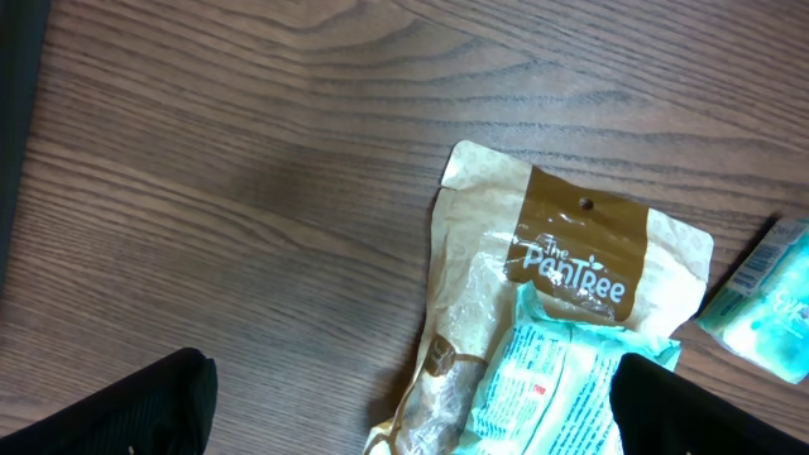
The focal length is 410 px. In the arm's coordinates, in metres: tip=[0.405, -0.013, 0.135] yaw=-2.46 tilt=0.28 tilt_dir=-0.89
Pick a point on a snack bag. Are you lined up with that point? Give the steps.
Snack bag: at (611, 259)
Spot straight below the gripper: (404, 245)
Gap right in the picture ≈ 0.106 m
Gap up in the picture ≈ -0.001 m
Picture right, in the arm's axes = (cos(yaw), sin(yaw)) = (cos(-2.46), sin(-2.46)) = (-0.777, -0.630)
Picture up, in the arm's axes = (-sin(yaw), cos(yaw)) = (0.630, -0.777)
Move = gap right × picture right + gap up × picture up = 0.106 × (-0.777, -0.630) + (-0.001) × (0.630, -0.777) = (-0.083, -0.066) m
Goal = tip + move = (0.405, -0.013) + (-0.083, -0.066) = (0.322, -0.079) m
Length of the move = √((-0.083)² + (-0.066)²) = 0.106 m
Lined up (within 0.02 m)? 0.106 ≥ 0.02, so no
